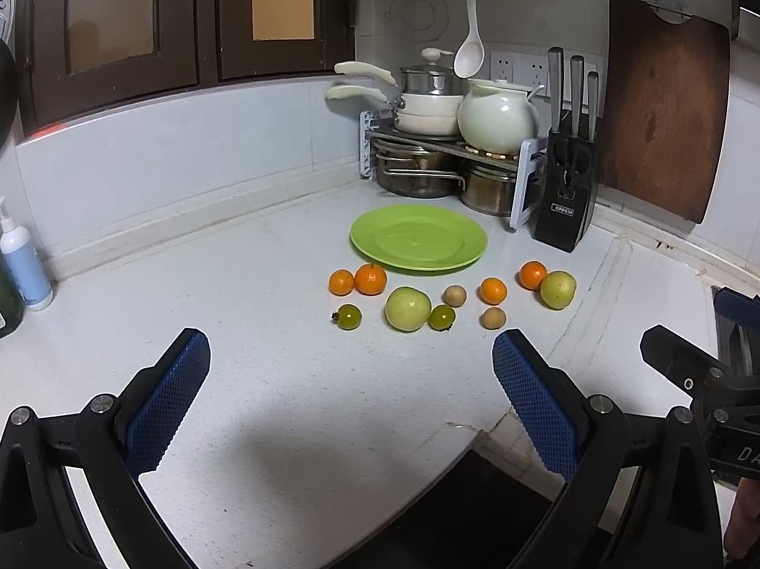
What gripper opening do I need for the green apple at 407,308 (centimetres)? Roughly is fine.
My estimate is 5 centimetres.
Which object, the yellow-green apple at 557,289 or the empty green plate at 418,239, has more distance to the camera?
The empty green plate is farther.
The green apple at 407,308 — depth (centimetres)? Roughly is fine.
35 centimetres or so.
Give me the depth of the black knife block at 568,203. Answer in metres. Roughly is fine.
Maybe 0.49 metres.
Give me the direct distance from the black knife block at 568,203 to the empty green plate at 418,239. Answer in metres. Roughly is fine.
roughly 0.27 metres
